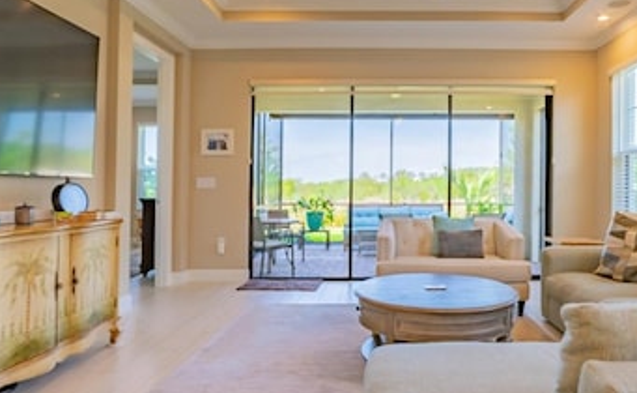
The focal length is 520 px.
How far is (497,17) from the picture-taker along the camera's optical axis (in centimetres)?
512

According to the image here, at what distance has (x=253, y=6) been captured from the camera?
17.4 ft

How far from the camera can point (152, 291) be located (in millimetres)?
5643

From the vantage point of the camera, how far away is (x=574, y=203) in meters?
5.84

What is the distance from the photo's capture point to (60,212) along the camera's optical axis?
3474mm

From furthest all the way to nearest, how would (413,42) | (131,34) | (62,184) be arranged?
(413,42) > (131,34) > (62,184)

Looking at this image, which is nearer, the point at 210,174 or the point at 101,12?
the point at 101,12

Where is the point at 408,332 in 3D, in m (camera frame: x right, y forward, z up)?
(0.53, 3.06, -0.76)

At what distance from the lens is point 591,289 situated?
128 inches

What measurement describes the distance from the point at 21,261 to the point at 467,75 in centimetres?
471

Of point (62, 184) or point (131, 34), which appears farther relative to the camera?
point (131, 34)

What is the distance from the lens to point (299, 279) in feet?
20.3

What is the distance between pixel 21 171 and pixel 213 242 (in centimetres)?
304

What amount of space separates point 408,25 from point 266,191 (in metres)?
2.60

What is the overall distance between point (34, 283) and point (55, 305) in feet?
0.80

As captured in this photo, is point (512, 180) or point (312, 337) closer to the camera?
point (312, 337)

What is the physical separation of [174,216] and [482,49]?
13.0 ft

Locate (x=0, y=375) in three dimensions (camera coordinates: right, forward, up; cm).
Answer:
(-150, 271, -83)

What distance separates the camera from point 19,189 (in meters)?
3.45

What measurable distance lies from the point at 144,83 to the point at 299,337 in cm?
556

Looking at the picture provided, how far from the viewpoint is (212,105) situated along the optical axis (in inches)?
241

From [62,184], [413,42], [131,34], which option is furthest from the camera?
[413,42]

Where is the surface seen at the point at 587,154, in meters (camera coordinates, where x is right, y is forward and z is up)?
(3.12, 5.80, 0.50)
